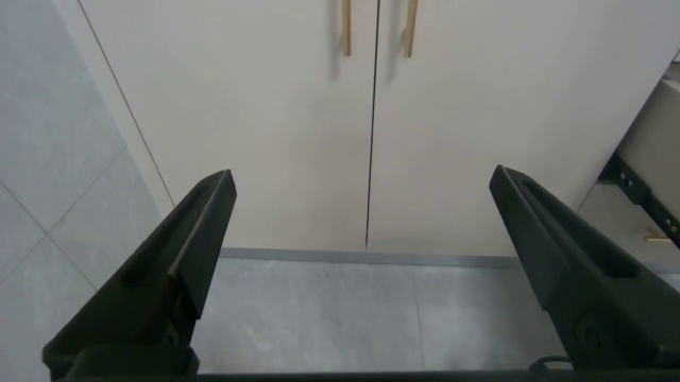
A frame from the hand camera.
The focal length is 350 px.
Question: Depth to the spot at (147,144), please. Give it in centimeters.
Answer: 60.0 cm

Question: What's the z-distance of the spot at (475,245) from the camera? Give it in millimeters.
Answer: 731 mm

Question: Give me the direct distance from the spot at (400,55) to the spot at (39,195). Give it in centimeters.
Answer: 51.9 cm

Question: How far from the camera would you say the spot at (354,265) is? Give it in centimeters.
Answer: 87.6 cm

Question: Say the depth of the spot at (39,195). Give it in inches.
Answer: 17.5 in

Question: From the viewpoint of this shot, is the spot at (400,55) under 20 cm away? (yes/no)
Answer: no

